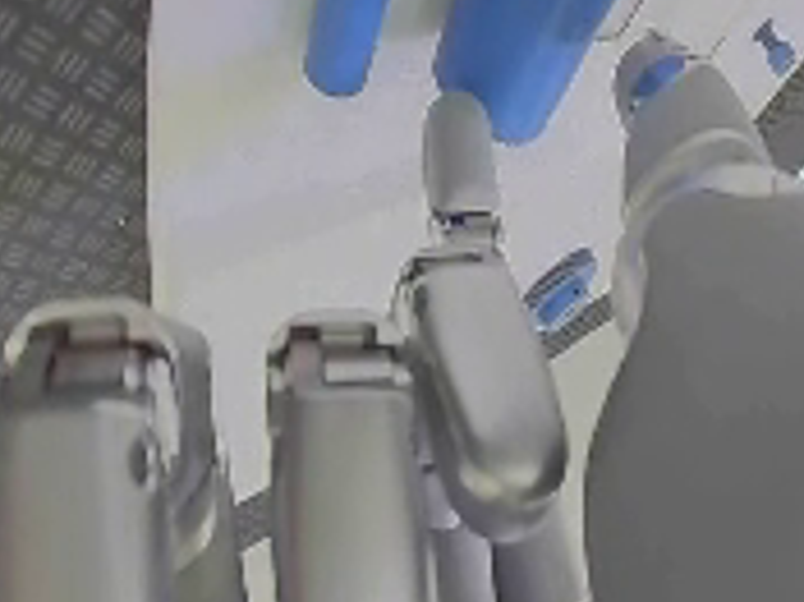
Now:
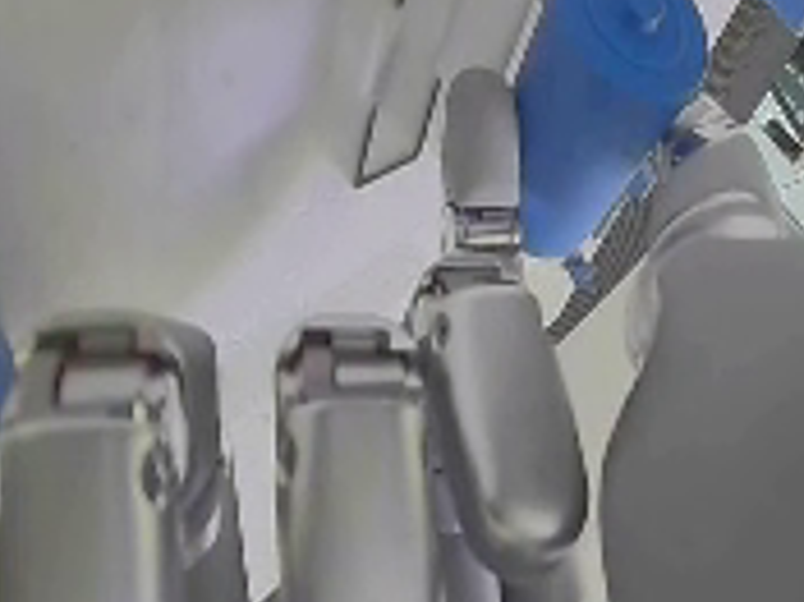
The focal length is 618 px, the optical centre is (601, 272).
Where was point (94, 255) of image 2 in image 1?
[411, 3]
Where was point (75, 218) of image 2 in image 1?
out of view
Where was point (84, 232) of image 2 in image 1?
out of view
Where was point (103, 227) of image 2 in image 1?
out of view
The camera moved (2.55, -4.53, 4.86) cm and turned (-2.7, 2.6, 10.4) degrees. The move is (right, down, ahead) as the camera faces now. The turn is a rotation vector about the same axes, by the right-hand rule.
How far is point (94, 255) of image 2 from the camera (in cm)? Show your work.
In image 1: (411, 3)
Lens distortion: too large to triangulate
Depth by eye ≈ 8.4 cm
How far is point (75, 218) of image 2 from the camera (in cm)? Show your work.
In image 1: out of view, so can't triangulate
Depth by eye ≈ 7.7 cm
